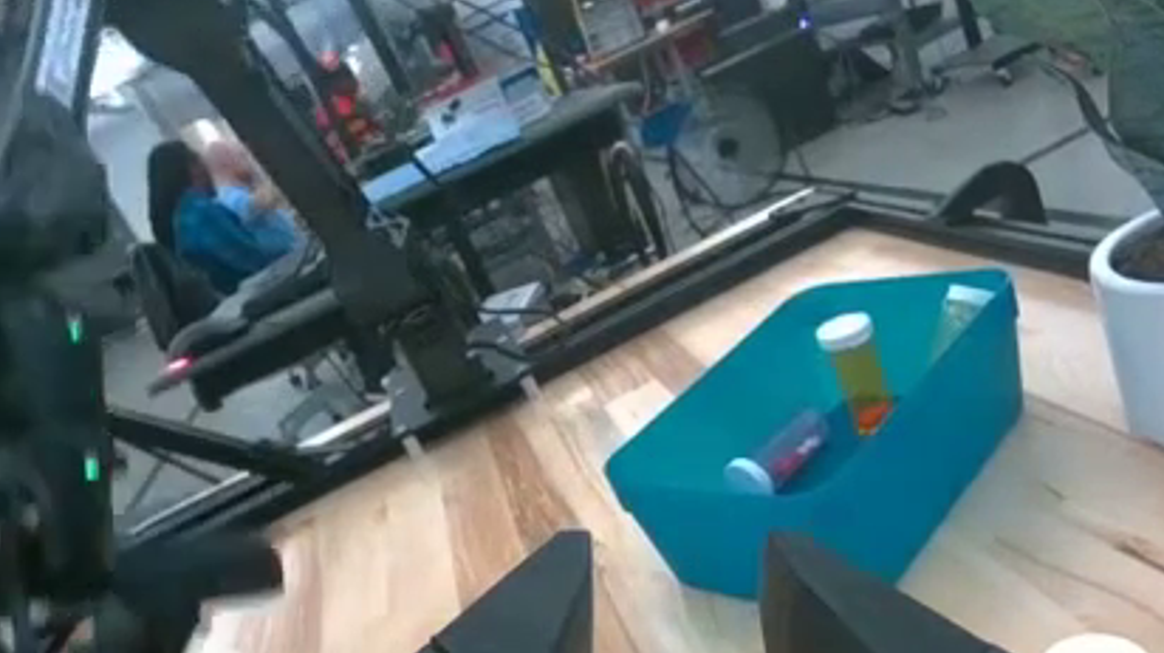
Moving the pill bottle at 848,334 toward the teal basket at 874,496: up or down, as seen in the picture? down
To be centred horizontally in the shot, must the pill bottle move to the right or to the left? left
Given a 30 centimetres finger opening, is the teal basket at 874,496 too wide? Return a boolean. False
